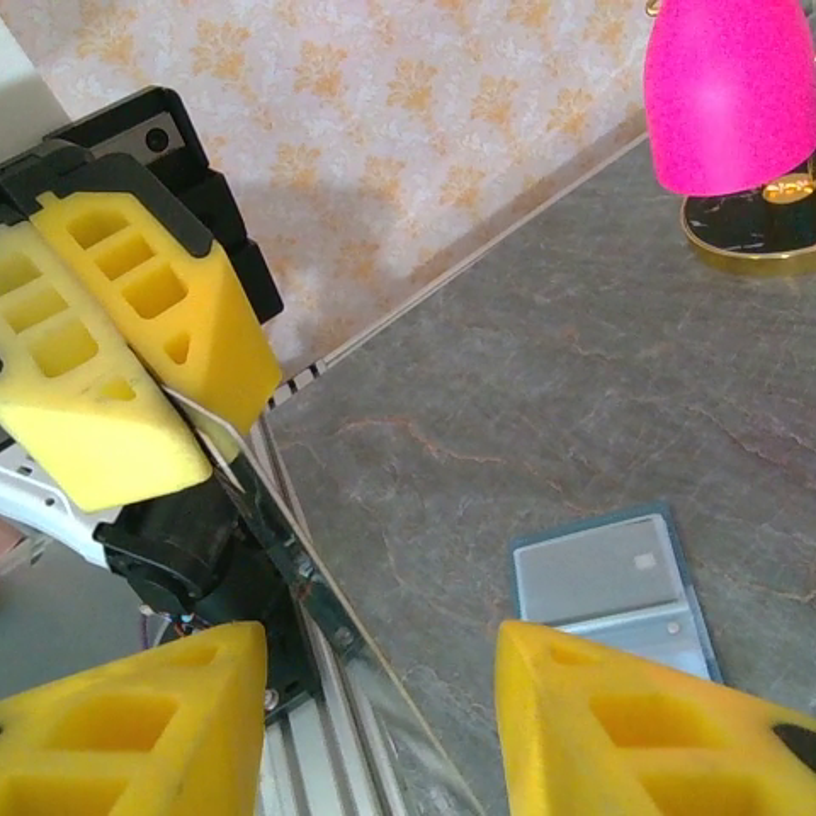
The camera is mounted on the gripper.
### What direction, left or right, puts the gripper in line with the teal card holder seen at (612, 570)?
In this image, the teal card holder seen at (612, 570) sits on the gripper's right.

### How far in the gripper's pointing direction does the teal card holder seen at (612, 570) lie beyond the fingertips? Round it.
Ignoring sideways offset, the teal card holder seen at (612, 570) is ahead of the fingertips along the gripper's axis by 25cm.

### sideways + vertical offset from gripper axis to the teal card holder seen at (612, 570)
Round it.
The alignment correction needed for the teal card holder seen at (612, 570) in the tool frame is 14cm right and 19cm down.

